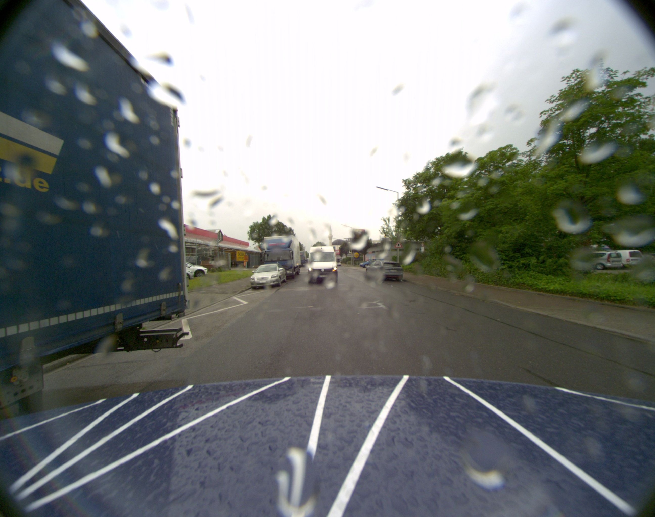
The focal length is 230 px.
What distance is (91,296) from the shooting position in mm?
1905

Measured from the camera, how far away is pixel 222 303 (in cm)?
993

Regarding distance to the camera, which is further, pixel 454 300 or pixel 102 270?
pixel 454 300

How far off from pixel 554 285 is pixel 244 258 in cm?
5677

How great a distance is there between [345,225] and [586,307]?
44.6 metres

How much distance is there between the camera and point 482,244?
12.7 meters

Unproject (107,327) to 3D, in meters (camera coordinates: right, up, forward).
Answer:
(-1.96, -0.59, 2.04)

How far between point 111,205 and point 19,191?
62cm

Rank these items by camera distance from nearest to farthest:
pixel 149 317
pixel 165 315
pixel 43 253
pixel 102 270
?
pixel 43 253, pixel 102 270, pixel 149 317, pixel 165 315

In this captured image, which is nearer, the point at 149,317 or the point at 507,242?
the point at 149,317

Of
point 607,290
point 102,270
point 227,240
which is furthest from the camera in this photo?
point 227,240

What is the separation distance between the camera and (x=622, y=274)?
7.95 meters

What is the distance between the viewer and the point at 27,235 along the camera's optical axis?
4.95 ft

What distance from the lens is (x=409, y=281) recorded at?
16.6 m

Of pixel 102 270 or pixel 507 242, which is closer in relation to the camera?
pixel 102 270

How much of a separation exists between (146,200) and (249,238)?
1840 inches

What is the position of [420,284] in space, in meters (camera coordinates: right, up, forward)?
(5.79, -1.50, 14.57)

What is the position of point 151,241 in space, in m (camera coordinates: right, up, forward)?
(-1.99, 0.22, 2.58)

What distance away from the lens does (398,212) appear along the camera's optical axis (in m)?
21.6

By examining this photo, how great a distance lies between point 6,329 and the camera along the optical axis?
1383 millimetres

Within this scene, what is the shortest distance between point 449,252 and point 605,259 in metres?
18.8

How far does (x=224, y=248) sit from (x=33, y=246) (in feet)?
201

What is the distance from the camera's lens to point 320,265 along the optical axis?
15046 millimetres
